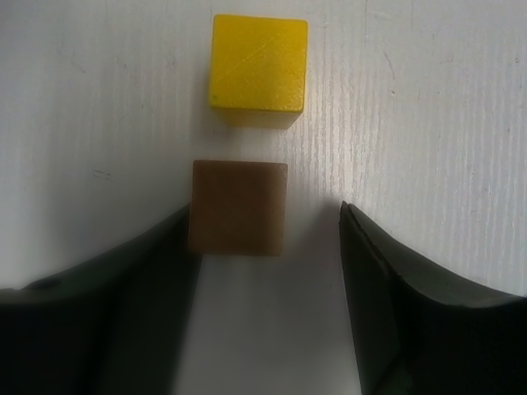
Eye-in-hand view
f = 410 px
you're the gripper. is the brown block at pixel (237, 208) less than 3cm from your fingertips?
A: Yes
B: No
B

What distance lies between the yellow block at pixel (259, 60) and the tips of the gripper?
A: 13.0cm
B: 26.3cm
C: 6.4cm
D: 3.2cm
C

